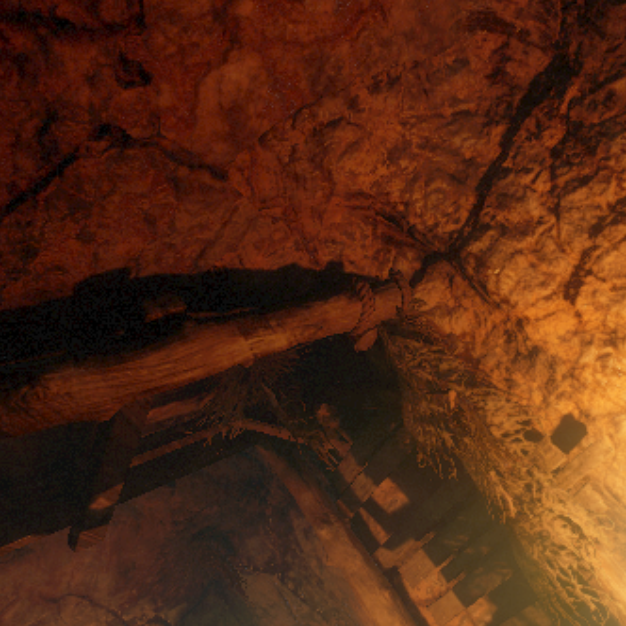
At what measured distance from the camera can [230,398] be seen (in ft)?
19.9

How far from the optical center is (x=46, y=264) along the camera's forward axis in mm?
3829

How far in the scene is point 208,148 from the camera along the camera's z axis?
3.96m

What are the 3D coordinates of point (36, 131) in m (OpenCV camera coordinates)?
(-1.28, -0.86, 3.26)

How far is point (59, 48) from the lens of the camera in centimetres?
298

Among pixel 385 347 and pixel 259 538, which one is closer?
pixel 385 347

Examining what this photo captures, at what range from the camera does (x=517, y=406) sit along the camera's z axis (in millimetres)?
4951

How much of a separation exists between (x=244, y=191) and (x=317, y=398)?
8.04 ft

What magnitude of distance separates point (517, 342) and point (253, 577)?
245 inches

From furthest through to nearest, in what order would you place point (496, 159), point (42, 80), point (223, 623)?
point (223, 623) → point (496, 159) → point (42, 80)

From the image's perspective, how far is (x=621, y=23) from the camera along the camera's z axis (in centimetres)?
361

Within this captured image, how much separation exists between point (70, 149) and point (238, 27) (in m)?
1.07

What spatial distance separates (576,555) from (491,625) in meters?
1.90

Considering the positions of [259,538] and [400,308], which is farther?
[259,538]

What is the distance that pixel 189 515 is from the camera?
8.06m

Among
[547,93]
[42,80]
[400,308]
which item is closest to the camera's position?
[42,80]

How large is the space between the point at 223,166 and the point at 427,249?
1.82 metres

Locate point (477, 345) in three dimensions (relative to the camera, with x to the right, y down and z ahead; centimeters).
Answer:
(146, 29, 510)

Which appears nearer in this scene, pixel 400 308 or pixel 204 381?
pixel 400 308

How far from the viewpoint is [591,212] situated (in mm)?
4196

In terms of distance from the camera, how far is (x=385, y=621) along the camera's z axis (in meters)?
6.19

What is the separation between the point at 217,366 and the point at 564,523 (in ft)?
9.26

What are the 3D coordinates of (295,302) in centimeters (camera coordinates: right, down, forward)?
(-10, -6, 456)
